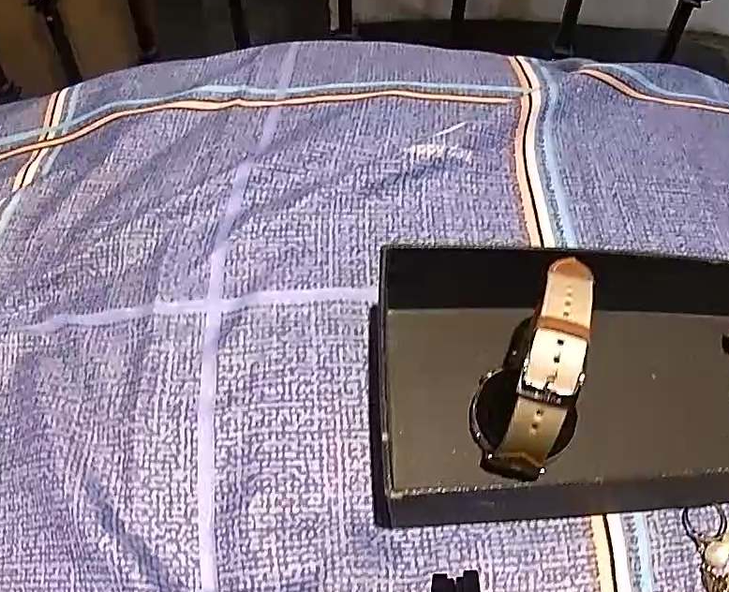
Operator: Is it more than 30 cm from the camera to point 691,288?
[1] Yes
[2] No
Robot: [2] No
Operator: Is it more than 20 cm from the camera to point 96,157?
[1] Yes
[2] No
Robot: [1] Yes
Operator: Is it more than 20 cm from the camera to point 319,160?
[1] No
[2] Yes
Robot: [2] Yes
Operator: Is it more than 9 cm from the camera to point 710,575?
[1] No
[2] Yes
Robot: [2] Yes
Operator: Is it more than 29 cm from the camera to point 251,385?
[1] Yes
[2] No
Robot: [2] No
